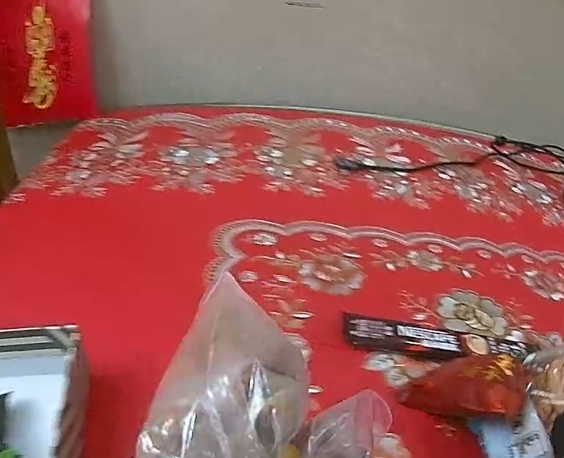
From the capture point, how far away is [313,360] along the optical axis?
250mm

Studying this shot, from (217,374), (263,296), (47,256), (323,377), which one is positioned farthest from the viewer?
(47,256)

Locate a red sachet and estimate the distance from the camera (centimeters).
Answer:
(464, 390), 19.7 centimeters

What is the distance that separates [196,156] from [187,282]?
8.27 inches

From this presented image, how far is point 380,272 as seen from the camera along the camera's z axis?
1.079 feet

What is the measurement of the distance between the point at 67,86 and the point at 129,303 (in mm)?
444

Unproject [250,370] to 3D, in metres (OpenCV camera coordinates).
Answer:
(-0.007, 0.030, 0.092)

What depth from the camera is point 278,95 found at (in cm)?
64.4

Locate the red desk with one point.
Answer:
(143, 258)

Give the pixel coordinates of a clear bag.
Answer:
(245, 455)

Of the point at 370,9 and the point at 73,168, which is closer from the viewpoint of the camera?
the point at 73,168

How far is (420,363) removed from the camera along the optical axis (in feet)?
0.844

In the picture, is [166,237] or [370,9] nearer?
[166,237]

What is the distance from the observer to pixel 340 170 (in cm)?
46.7

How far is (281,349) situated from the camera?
10.5 centimetres

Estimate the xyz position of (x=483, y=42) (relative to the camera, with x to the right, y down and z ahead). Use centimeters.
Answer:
(30.0, -30.1, 59.6)

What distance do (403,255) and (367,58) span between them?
381mm

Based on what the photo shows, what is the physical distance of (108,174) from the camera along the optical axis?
43.6 cm

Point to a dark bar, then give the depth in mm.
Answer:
[430,338], 262 mm

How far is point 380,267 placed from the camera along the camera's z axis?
33.5cm

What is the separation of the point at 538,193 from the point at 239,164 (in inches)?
14.66
